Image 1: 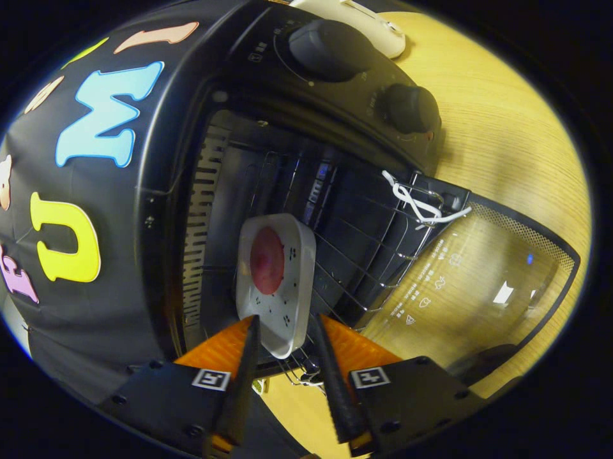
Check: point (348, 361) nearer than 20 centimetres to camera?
yes

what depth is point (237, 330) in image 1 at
Somewhere near 11.0 centimetres.

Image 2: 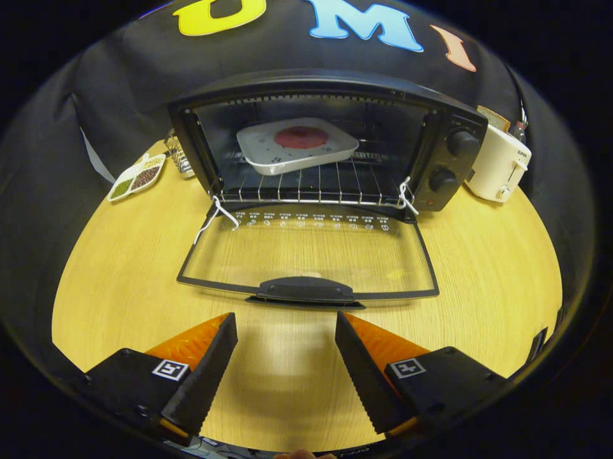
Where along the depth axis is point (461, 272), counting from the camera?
I'd estimate 20.2 centimetres.

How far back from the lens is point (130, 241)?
23.3 centimetres.

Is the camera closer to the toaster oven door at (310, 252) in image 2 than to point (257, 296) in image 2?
no

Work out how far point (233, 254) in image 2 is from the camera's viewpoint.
Looks like 21.8 centimetres.

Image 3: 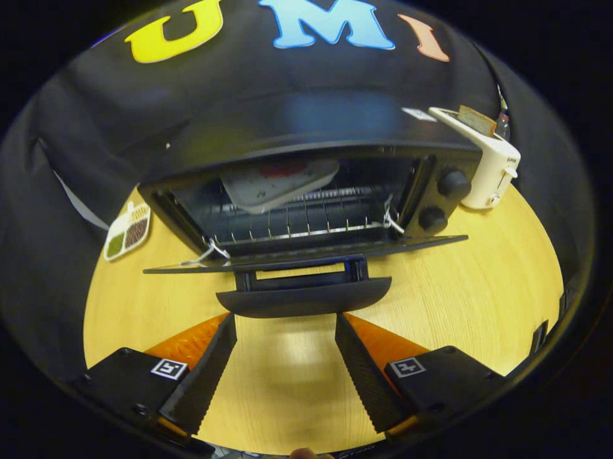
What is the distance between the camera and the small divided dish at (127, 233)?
Maybe 29.8 centimetres.

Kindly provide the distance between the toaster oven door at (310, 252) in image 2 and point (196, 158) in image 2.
The distance is about 16.9 centimetres.

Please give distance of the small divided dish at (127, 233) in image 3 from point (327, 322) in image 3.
About 41.2 centimetres.

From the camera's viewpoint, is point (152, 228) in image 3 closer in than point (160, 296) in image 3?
no

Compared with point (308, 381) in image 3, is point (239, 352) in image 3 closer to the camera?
no

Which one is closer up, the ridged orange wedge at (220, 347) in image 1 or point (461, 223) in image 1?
That would be the ridged orange wedge at (220, 347) in image 1.

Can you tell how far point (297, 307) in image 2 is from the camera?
The depth is 18.1 centimetres.

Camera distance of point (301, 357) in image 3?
The camera is 17.0 centimetres from point (301, 357) in image 3.

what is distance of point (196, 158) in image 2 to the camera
I'd say 18.2 centimetres.

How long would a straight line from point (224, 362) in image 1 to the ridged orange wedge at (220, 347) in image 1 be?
It's about 1.7 centimetres.

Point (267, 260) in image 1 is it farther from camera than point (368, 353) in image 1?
yes

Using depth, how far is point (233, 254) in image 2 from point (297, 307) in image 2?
Around 9.9 centimetres.

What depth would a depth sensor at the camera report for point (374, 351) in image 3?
8.7 centimetres or so.

